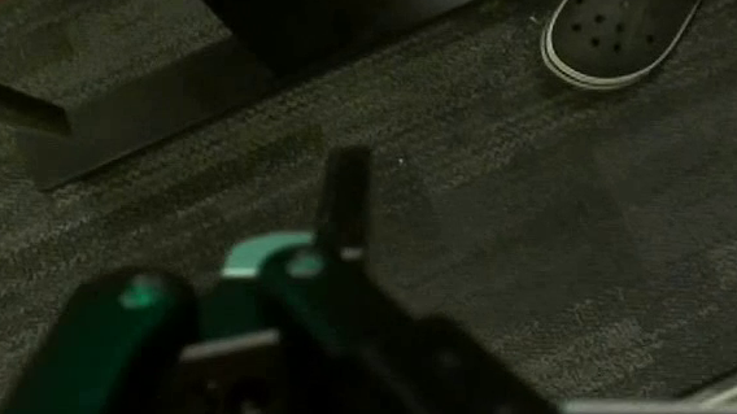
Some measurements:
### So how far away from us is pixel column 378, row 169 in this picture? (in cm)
approximately 107.5 cm

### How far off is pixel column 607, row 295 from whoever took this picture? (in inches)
approximately 40.9 in

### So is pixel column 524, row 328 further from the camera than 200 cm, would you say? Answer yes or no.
no

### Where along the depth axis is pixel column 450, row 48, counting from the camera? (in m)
approximately 1.079 m

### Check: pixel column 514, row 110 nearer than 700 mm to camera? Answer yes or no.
no

